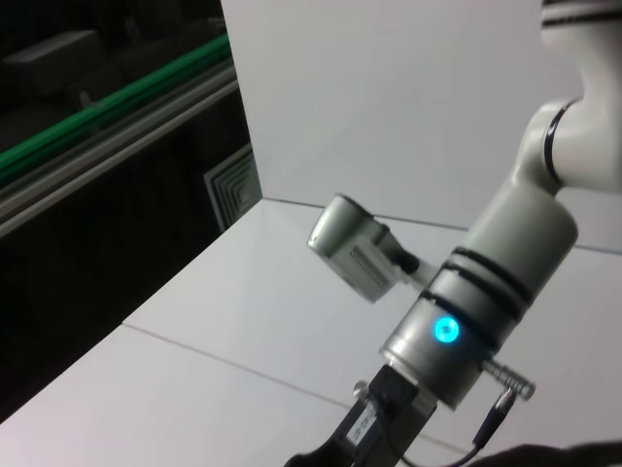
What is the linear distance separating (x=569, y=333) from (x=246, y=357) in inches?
15.57

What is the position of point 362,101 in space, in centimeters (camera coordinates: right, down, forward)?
(8.7, -20.4, 90.0)

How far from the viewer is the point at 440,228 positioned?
0.919 meters

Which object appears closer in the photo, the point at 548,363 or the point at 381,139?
the point at 548,363

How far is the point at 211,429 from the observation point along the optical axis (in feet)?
2.257

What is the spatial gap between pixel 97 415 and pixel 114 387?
0.044m

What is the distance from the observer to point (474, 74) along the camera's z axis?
0.783 m

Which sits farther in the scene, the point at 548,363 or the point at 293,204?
the point at 293,204

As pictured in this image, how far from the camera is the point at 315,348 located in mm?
761

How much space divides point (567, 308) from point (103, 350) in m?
0.618

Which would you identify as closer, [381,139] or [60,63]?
[381,139]

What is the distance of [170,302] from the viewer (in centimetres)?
90.0

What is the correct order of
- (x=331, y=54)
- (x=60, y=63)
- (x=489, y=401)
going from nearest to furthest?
(x=489, y=401), (x=331, y=54), (x=60, y=63)

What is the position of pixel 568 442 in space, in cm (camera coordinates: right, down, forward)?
(26.2, 20.5, 59.4)

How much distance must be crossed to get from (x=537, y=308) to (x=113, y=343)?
0.575 metres

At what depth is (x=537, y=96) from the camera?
0.754 meters

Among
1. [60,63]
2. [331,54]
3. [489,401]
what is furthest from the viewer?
[60,63]

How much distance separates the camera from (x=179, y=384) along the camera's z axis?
2.473 feet

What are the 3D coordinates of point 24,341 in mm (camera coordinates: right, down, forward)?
(-826, 310, 1766)

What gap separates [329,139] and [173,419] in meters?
0.501

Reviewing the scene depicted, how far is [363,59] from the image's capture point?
86.1cm

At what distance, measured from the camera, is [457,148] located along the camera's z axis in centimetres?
85.4

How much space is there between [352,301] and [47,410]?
42.0 centimetres
